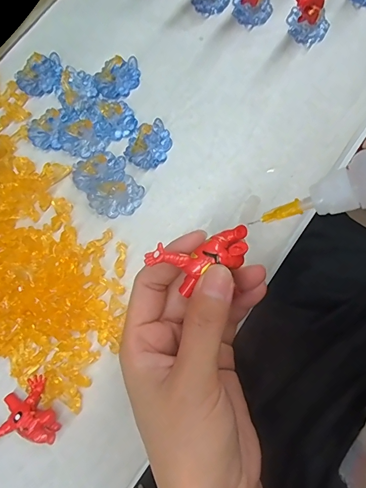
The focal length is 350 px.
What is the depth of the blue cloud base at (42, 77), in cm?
27.0
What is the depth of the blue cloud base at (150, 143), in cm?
25.3
